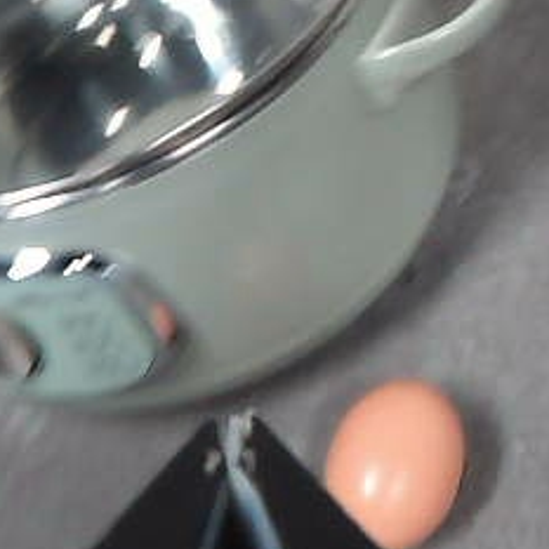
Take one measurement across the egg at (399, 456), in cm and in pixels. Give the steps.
Real span ~ 4.5 cm
Edge pixels: (349, 406), (451, 508)
Apparent span = sqrt((451 - 349)**2 + (508 - 406)**2) = 144 px
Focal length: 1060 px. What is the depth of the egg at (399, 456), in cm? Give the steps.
Distance = focal length * real span / apparent span = 1060 * 4.5 / 144 = 33.1 cm
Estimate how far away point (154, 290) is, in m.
0.328
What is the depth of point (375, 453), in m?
0.336
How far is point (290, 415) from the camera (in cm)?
39.7
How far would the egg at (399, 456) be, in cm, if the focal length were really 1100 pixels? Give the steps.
Distance = focal length * real span / apparent span = 1100 * 4.5 / 144 = 34.4 cm
